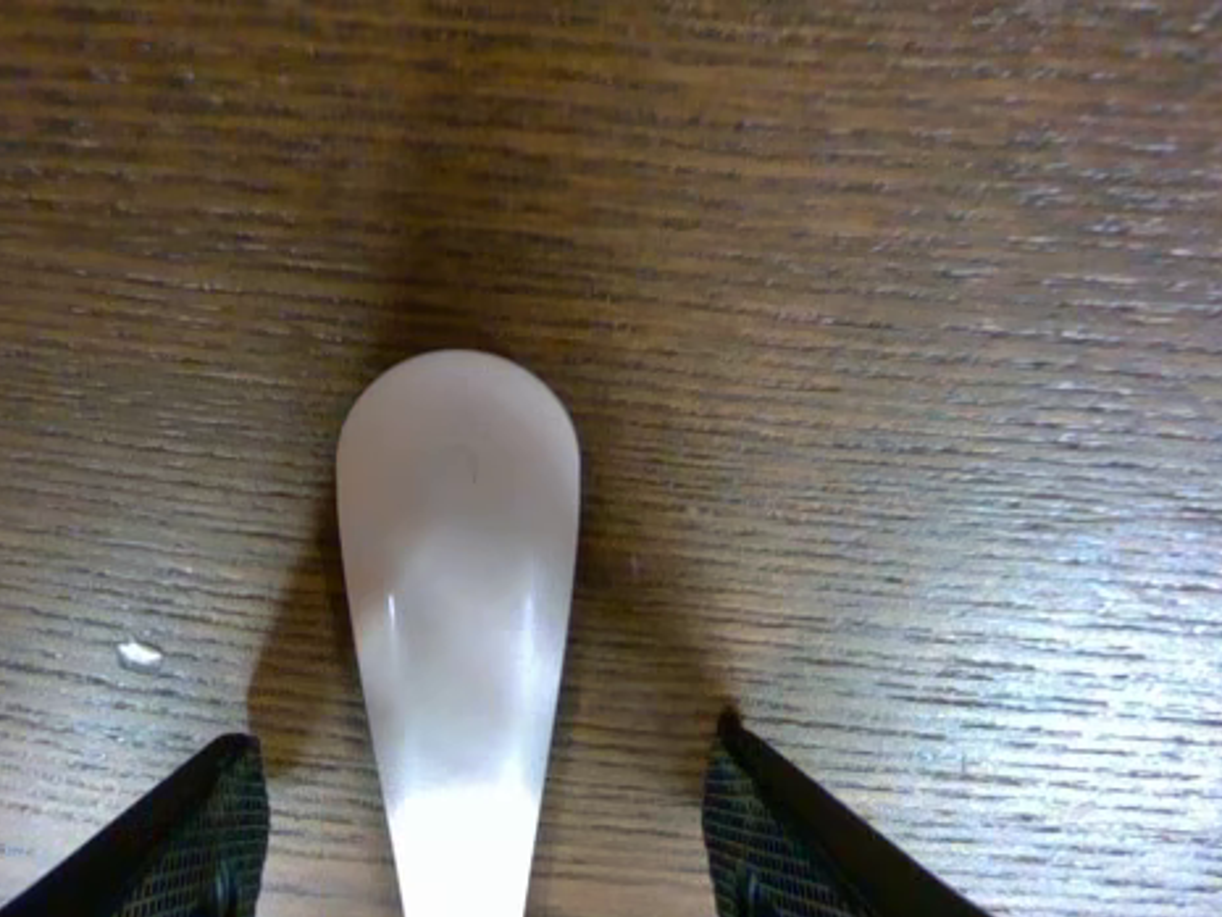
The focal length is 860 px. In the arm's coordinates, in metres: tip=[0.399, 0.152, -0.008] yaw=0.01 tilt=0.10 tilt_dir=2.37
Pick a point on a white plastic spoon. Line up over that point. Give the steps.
White plastic spoon: pixel (458, 605)
Spot straight below the gripper: (484, 777)
Error right in the image ≈ -0.002 m
Error up in the image ≈ 0.025 m
Image right, in the arm's axes = (cos(yaw), sin(yaw)) = (cos(0.01), sin(0.01)) = (1.000, 0.010)
Image up, in the arm's axes = (-sin(yaw), cos(yaw)) = (-0.010, 1.000)
Move = error right × image right + error up × image up = -0.002 × (1.000, 0.010) + 0.025 × (-0.010, 1.000) = (-0.002, 0.025) m
New position = tip + move = (0.399, 0.152) + (-0.002, 0.025) = (0.397, 0.177) m
Distance to move = √((-0.002)² + 0.025²) = 0.025 m
Lined up before the move (within 0.02 m)? 0.025 ≥ 0.02, so no
